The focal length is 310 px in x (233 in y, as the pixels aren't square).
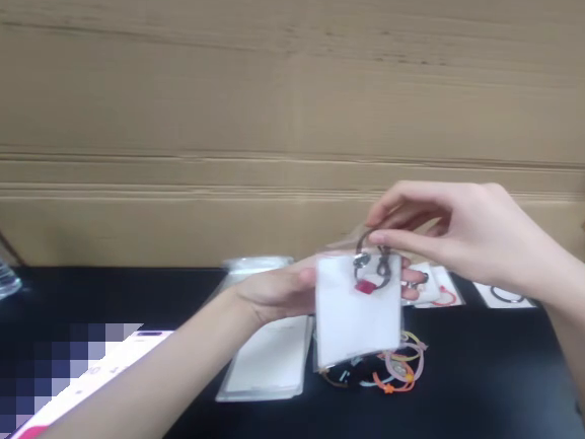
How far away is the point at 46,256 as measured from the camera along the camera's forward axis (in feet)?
1.988

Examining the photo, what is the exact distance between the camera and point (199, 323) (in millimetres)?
302

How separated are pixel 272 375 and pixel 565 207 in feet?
1.656

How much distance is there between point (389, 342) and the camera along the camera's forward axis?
0.248 m

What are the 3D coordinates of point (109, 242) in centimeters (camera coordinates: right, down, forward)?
(-25.1, 4.5, 57.4)

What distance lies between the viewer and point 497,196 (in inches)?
6.37

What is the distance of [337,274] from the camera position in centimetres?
23.5

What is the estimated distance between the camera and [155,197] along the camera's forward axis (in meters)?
0.520

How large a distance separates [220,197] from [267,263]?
0.141 metres

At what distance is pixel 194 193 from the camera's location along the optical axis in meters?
0.504

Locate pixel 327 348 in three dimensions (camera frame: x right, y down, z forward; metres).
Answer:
(0.028, 0.130, 0.243)

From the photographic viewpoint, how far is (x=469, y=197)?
166mm

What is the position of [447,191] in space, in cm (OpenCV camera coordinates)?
(9.4, -2.3, 17.6)

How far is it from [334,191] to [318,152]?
2.98 inches

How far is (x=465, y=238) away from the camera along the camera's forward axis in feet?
0.553
